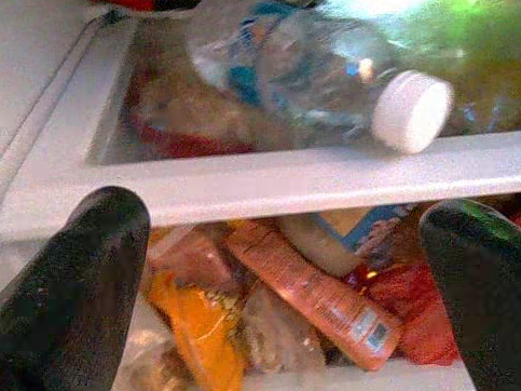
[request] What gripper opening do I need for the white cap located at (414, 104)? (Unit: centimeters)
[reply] Maybe 2.8 centimeters.
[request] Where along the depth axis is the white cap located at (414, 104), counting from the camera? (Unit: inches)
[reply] About 6.5 inches.
